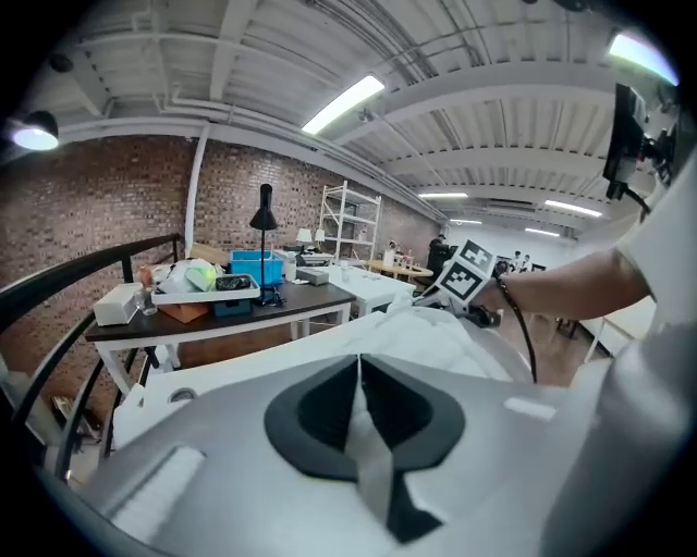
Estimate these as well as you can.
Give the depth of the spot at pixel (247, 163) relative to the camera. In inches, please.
77.6

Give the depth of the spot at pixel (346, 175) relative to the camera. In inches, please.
124.7

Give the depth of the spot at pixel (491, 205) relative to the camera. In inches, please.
152.5

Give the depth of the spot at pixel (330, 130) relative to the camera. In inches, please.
88.0

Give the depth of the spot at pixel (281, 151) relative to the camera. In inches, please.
87.4

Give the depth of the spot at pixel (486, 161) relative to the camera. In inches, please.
79.1

